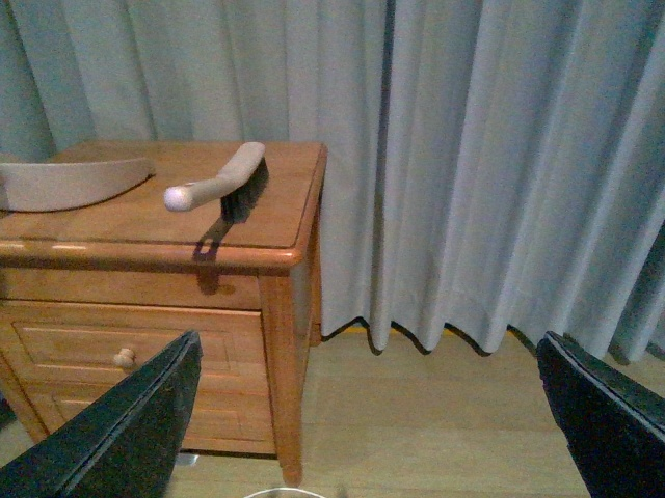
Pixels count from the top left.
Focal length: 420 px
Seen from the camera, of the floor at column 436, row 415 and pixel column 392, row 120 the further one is the floor at column 436, row 415.
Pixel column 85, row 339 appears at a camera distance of 554 mm.
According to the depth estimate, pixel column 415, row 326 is 1016 mm from the camera.
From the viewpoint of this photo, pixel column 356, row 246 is 924 mm away.
